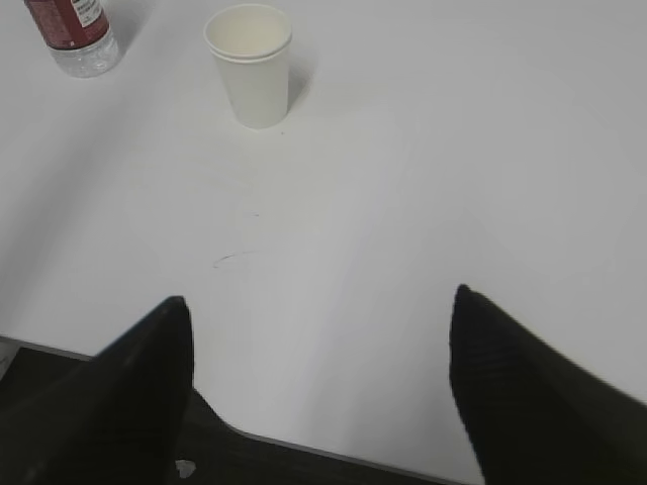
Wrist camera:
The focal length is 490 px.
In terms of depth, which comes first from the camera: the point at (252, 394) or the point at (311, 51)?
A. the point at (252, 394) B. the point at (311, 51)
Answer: A
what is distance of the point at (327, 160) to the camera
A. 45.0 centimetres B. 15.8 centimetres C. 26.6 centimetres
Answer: A
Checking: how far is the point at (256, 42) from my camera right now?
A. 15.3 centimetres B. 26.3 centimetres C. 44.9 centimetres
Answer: C
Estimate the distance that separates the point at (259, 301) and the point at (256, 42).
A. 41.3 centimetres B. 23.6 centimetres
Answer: B
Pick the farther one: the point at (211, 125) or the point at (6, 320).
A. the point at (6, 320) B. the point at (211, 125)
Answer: B
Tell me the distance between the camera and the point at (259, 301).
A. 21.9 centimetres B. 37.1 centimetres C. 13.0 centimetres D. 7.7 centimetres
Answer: B
